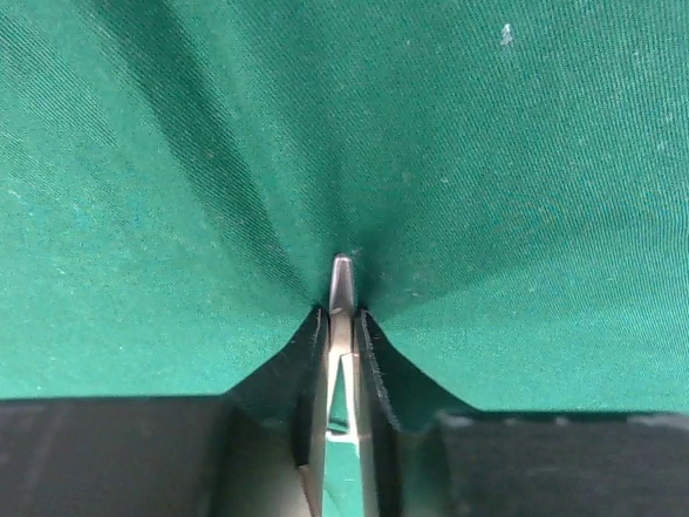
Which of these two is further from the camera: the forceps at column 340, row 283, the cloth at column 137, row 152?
The forceps

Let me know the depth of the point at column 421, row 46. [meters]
Around 0.086 m

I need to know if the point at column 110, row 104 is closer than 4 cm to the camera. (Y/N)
N

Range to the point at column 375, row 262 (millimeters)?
Around 128 mm

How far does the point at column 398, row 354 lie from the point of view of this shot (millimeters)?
Around 103 mm

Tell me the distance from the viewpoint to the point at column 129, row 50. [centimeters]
Around 8.7 cm

